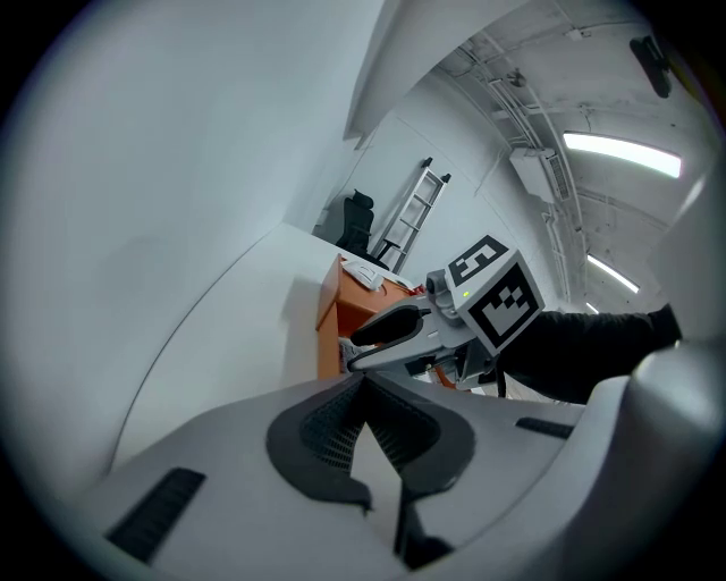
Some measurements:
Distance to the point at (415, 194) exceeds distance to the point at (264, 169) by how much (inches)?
72.1 inches
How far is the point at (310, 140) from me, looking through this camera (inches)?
14.5 inches
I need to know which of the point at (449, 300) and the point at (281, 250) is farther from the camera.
The point at (281, 250)
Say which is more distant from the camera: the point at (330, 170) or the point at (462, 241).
The point at (462, 241)
